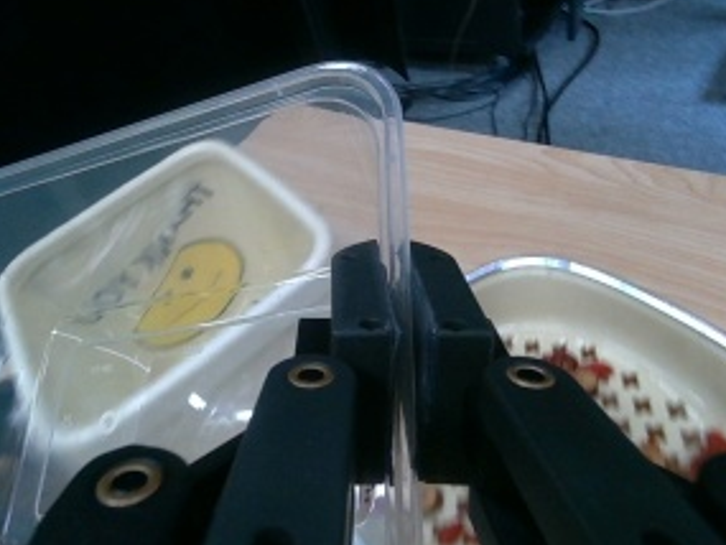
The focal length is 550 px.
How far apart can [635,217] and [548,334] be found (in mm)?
214

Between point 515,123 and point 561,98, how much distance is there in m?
0.15

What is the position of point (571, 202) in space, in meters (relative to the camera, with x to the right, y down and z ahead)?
(0.159, -0.054, 0.432)

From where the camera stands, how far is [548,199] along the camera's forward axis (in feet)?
1.45

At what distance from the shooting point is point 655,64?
1485mm

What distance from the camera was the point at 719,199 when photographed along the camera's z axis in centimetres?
40.1

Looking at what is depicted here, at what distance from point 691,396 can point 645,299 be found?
0.04 m

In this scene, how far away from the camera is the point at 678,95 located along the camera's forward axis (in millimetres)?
1383

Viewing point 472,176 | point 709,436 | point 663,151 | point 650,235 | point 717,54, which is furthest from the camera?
point 717,54

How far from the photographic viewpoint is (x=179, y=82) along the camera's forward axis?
140.0 cm

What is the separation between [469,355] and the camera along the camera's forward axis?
79mm

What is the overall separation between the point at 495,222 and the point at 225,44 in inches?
49.94

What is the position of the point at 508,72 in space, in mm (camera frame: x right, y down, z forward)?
(416, -576, 1608)

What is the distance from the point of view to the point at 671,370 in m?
0.22

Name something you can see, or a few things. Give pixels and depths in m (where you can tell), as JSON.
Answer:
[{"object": "yellow smiley label", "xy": [189, 273]}, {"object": "clear plastic lid", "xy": [85, 304]}, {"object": "bowl", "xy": [673, 390], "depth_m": 0.216}]

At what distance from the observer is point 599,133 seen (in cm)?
136.9

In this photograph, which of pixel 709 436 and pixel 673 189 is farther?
pixel 673 189

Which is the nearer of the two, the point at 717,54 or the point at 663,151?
the point at 663,151
